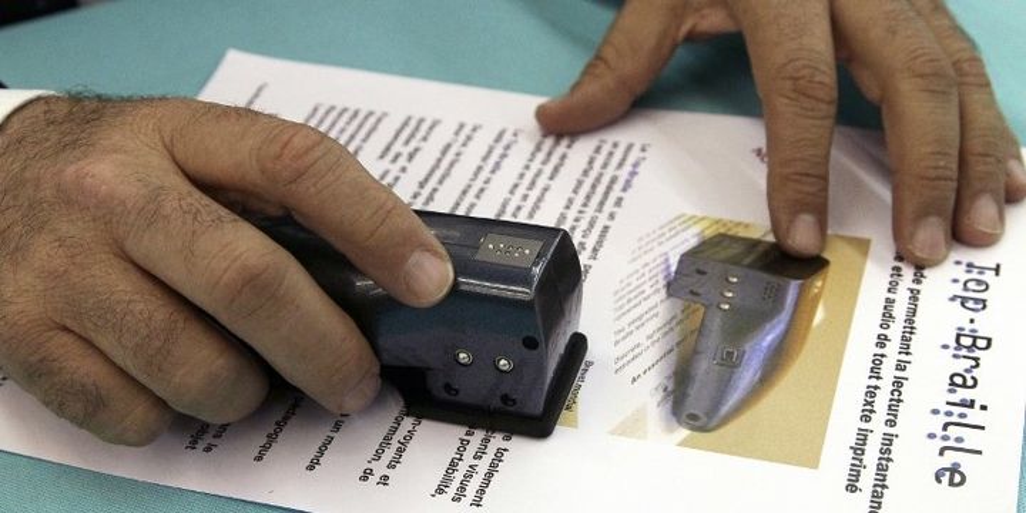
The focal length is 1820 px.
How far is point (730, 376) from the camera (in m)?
0.55
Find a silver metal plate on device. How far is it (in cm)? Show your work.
Location: (508, 250)
Endpoints: (478, 248), (540, 250)
Span in the image = √((540 - 478)² + (250 - 248)²) = 62 px
Real span ≈ 1.8 cm
Depth = focal length × real span / span in the image = 1820 × 1.8 / 62 = 52.8 cm
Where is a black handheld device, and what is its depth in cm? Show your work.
Location: (473, 325)
Endpoints: (254, 223), (582, 359)
Span in the image = √((582 - 254)² + (359 - 223)²) = 355 px
Real span ≈ 10.3 cm
Depth = focal length × real span / span in the image = 1820 × 10.3 / 355 = 52.8 cm
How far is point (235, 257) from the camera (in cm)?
51.0
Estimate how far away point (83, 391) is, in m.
0.54
